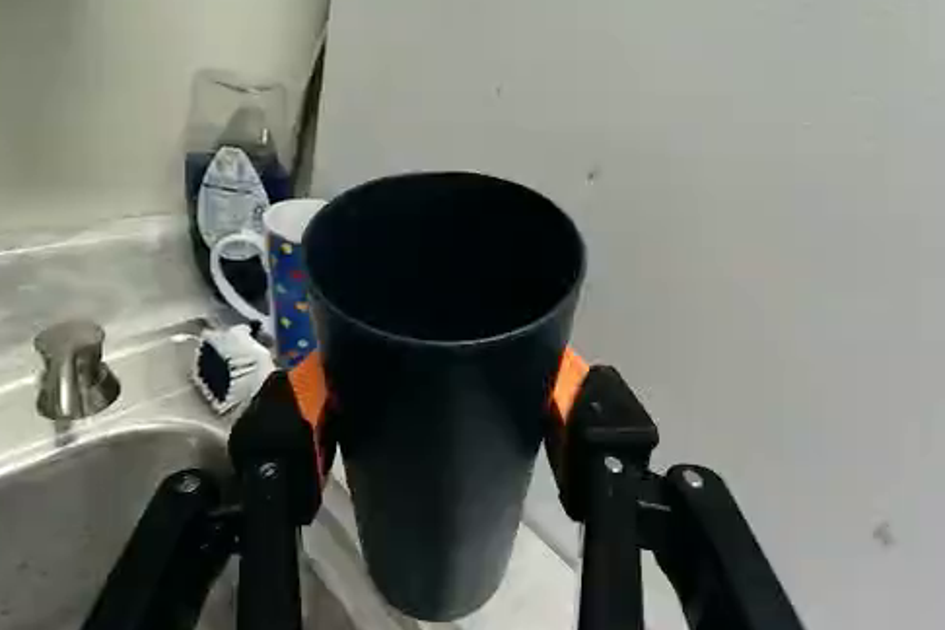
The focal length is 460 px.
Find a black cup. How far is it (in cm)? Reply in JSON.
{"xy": [446, 275], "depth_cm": 17.0}
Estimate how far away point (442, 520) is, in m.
0.13
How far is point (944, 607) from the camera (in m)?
0.19
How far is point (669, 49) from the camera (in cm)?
23.1
